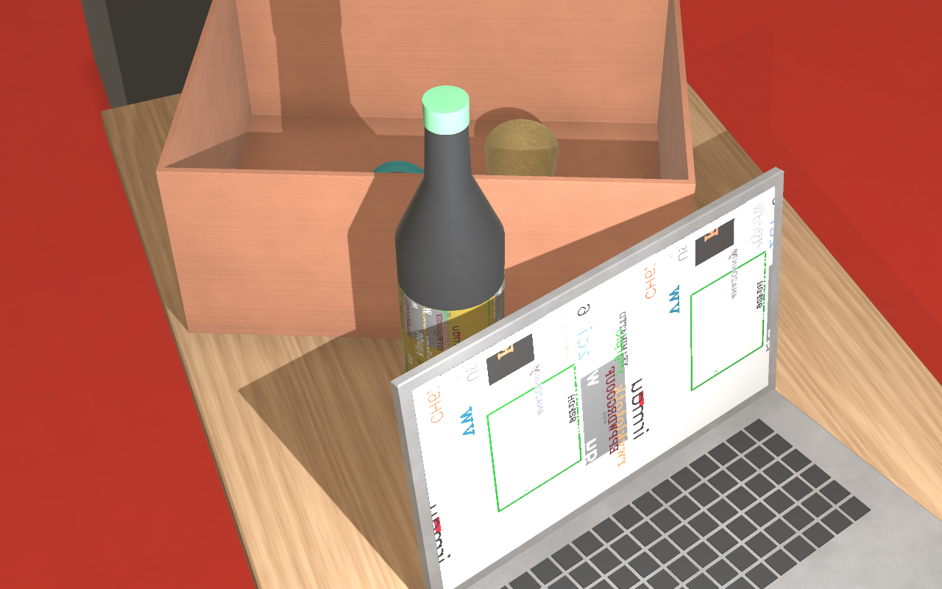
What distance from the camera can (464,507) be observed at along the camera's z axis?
97.4 cm

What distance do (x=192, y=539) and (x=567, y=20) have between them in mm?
1145

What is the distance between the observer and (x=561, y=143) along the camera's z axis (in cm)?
138.9

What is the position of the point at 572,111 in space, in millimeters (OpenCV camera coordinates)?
(97, -174, 1406)

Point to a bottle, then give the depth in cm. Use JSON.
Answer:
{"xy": [447, 241], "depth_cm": 98.5}

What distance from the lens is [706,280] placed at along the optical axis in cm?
102.8

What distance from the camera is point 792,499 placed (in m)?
1.069

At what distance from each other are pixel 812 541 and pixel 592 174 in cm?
44.3

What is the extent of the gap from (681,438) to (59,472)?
1.420m

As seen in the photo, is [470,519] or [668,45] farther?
[668,45]

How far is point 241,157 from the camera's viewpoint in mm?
1381

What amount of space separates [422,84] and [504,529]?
0.529 m

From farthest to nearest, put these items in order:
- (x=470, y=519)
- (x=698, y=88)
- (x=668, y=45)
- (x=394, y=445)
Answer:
(x=698, y=88) → (x=668, y=45) → (x=394, y=445) → (x=470, y=519)

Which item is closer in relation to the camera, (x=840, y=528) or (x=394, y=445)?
(x=840, y=528)

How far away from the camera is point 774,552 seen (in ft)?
3.396

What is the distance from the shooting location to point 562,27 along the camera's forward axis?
134.2 cm

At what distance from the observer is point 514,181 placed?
1089 mm

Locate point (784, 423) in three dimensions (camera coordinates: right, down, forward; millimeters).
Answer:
(238, 98, 1121)
